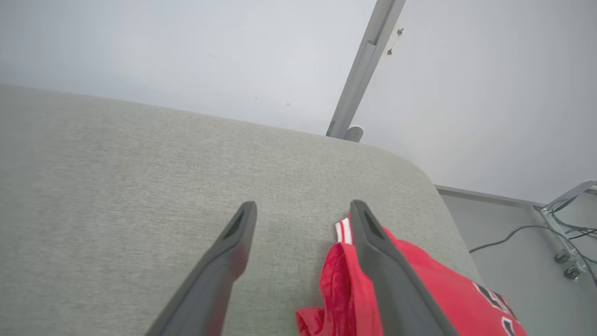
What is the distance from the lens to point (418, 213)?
1.017 feet

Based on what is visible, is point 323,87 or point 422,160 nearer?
point 323,87

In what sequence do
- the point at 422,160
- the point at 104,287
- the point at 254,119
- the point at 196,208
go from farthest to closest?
the point at 422,160 → the point at 254,119 → the point at 196,208 → the point at 104,287

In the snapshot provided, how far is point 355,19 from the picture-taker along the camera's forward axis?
1.298 ft

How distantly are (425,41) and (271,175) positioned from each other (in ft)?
1.51

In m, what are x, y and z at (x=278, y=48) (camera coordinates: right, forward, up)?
(-0.033, 0.409, 0.214)

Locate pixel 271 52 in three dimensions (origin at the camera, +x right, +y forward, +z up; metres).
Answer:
(-0.045, 0.412, 0.207)

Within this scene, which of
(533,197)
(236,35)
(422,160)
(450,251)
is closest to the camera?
(450,251)

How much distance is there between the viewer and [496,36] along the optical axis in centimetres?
48.0

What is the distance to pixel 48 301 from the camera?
14.4cm

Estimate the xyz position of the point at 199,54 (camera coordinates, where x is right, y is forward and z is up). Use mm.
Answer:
(-171, 400, 199)

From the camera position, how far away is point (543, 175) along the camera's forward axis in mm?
869

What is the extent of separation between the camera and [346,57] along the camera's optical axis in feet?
1.44

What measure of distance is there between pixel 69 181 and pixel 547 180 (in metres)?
1.40

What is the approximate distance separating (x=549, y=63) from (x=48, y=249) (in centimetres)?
93.9

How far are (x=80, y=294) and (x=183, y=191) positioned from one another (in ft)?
0.34

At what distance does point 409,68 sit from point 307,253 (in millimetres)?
499

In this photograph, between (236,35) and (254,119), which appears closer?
(236,35)

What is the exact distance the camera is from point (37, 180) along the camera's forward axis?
0.636ft

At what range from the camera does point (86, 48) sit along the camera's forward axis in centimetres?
36.9

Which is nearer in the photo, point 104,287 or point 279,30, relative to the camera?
point 104,287

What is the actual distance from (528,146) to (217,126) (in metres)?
0.98

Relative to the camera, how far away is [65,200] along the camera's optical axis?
190 mm
